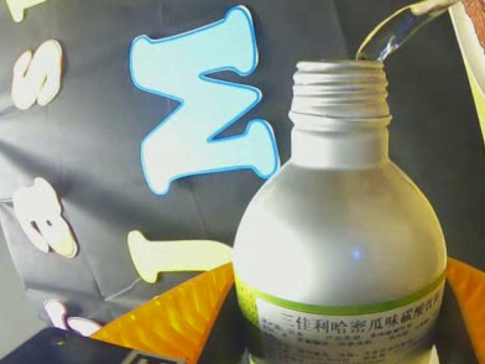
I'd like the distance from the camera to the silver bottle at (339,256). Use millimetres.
96 mm
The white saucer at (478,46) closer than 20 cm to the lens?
no
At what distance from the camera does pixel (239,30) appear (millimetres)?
666 mm
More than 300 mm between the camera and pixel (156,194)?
yes
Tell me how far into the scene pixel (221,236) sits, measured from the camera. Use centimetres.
74.5 cm
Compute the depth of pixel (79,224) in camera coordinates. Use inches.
36.2 in
